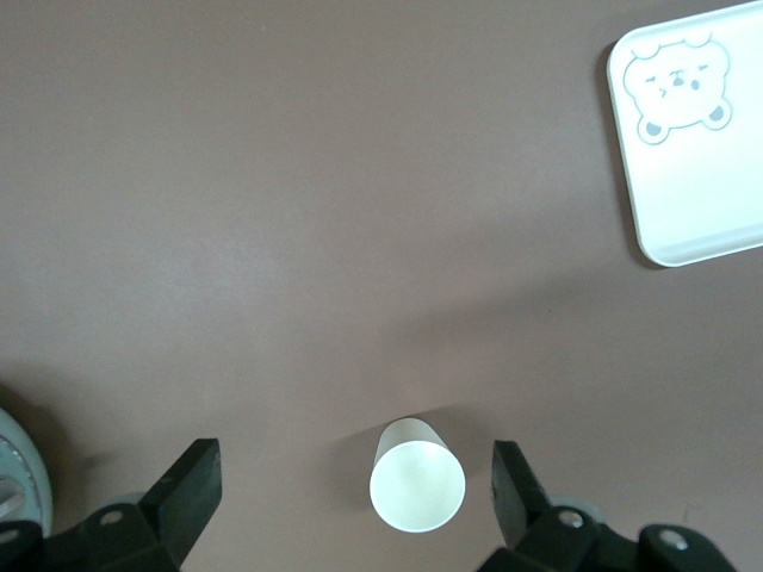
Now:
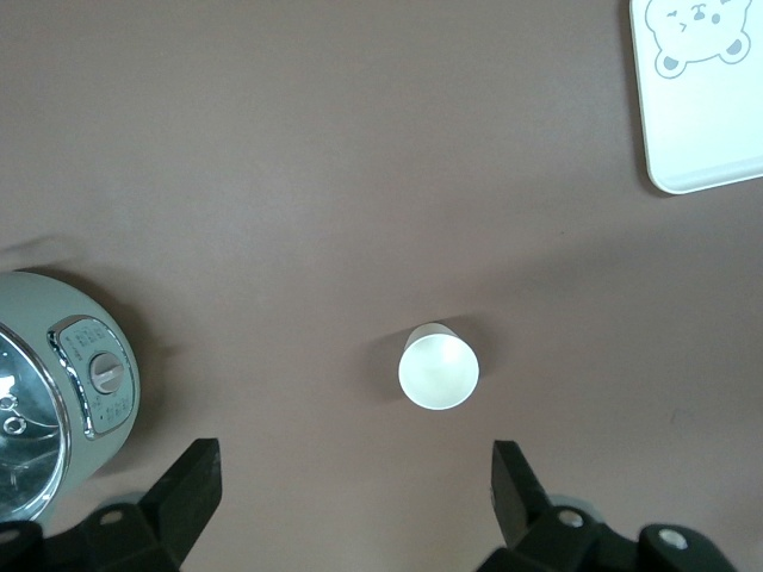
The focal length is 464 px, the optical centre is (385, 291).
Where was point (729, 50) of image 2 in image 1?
[711, 116]
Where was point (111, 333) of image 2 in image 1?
[12, 448]
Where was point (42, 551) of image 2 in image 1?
on the gripper
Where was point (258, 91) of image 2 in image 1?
[202, 159]
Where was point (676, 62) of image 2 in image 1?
[659, 128]
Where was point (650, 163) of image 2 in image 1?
[640, 233]
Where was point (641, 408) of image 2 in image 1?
[650, 505]
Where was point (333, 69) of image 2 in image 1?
[288, 135]
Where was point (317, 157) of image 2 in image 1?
[271, 232]
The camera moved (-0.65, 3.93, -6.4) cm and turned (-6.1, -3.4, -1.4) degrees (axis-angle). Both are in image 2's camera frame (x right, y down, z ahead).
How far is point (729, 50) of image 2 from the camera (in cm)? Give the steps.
Match in image 1: (711, 116)
Lens distortion: small
Corrected for the turn = (711, 116) rotated by (6.1, 3.4, 1.4) degrees = (777, 56)
Disparity in x = 777 - 729 = 48 px
Pixels from centre = 777 - 385 = 392 px
Depth = (focal length · move right - pixels from centre · move ahead) / disparity = (464 · (-0.65) - 392 · (-6.4)) / 48 = (-301.6 - (-2508.8)) / 48 = 2207.2 / 48 = 46.0 cm
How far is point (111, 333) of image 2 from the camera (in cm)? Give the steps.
Match in image 1: (12, 448)
Lens distortion: small
Corrected for the turn = (12, 448) rotated by (6.1, 3.4, 1.4) degrees = (62, 381)
Disparity in x = 62 - 111 = -49 px
Pixels from centre = 62 - 385 = -323 px
Depth = (focal length · move right - pixels from centre · move ahead) / disparity = (464 · (-0.65) - (-323) · (-6.4)) / (-49) = (-301.6 - 2067.2) / (-49) = -2368.8 / (-49) = 48.3 cm
